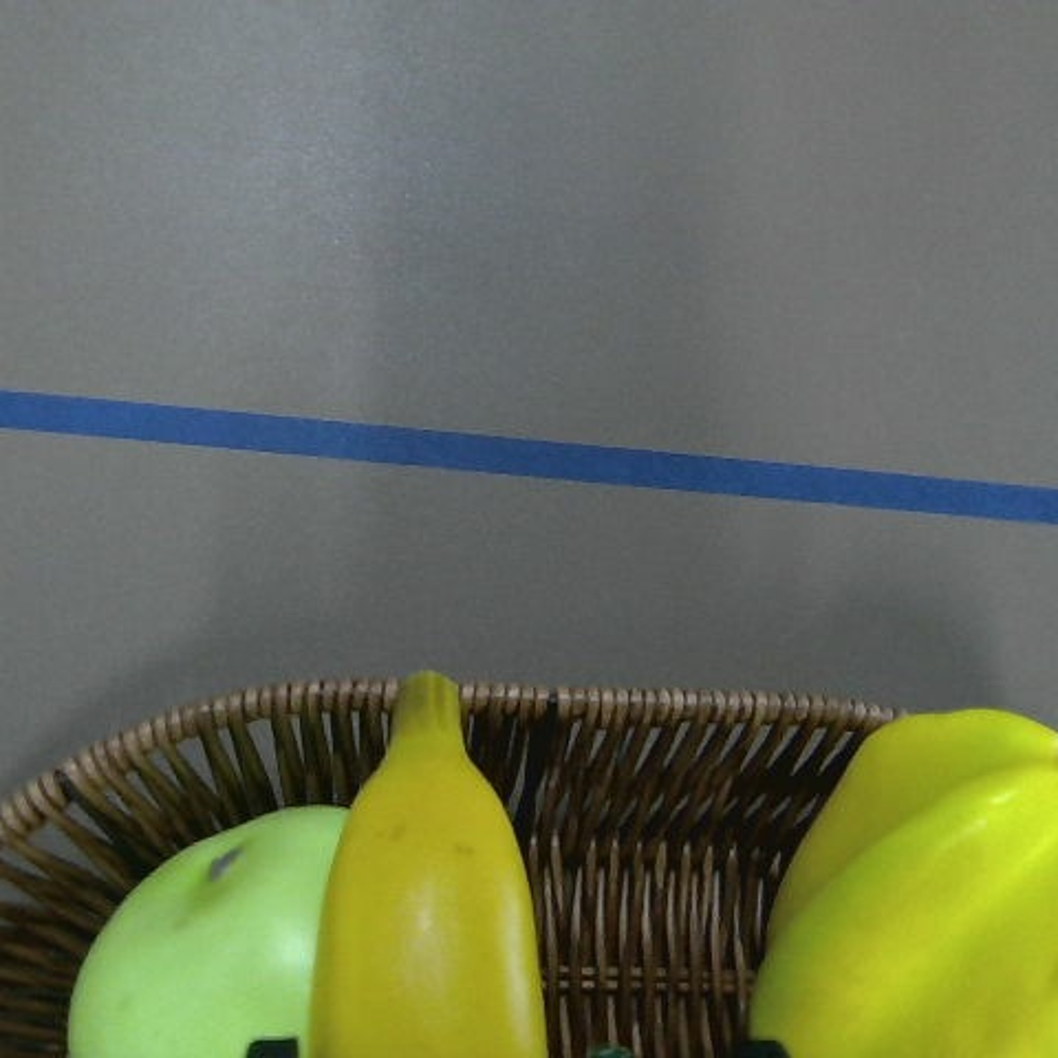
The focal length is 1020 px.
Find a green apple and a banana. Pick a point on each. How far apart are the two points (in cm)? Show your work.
Green apple: at (195, 970), depth ≈ 18.3 cm
Banana: at (426, 948), depth ≈ 15.1 cm
Offset in the image plane ≈ 4.5 cm
Depth offset = 18.3 - 15.1 = 3.2 cm
Distance = √(offset in the image plane² + depth offset²) = √(4.5² + 3.2²) = 5.5 cm
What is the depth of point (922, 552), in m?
0.273
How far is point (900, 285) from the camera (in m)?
0.287
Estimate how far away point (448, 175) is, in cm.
28.3
